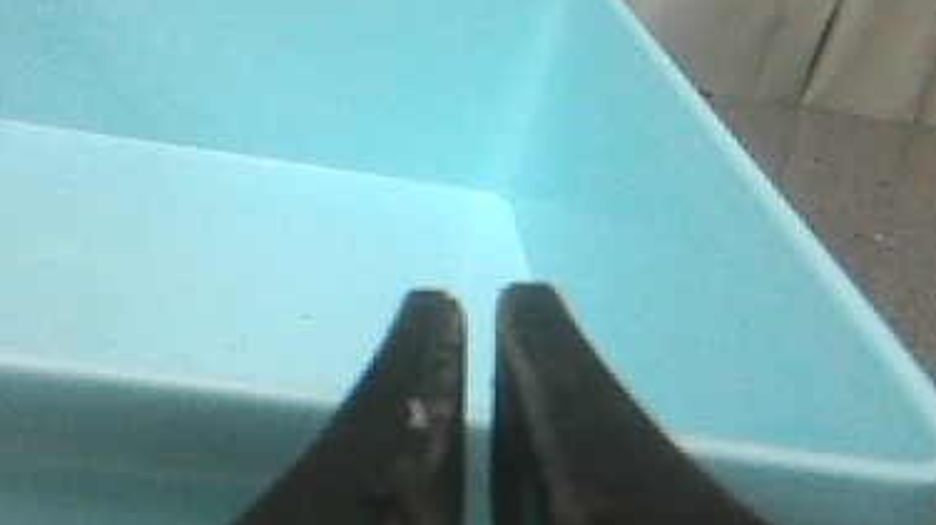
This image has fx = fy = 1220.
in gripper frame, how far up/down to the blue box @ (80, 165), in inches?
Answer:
down by 4.3
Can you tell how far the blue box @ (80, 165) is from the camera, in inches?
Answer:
17.4
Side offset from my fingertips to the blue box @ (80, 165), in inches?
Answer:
left by 5.4
